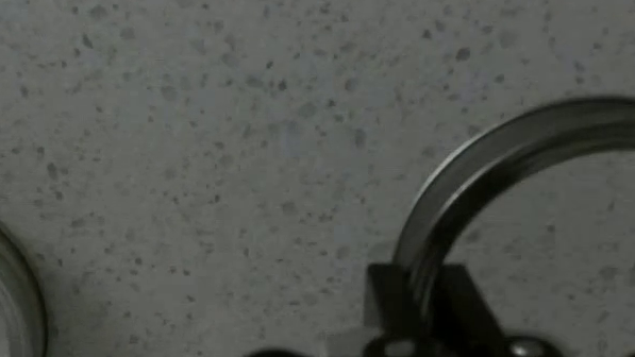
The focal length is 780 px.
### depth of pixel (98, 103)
roughly 8.4 inches

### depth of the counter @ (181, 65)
roughly 8.4 inches

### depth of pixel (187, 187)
roughly 8.7 inches

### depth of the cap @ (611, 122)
roughly 6.6 inches

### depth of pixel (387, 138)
roughly 8.7 inches

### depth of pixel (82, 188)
roughly 8.7 inches

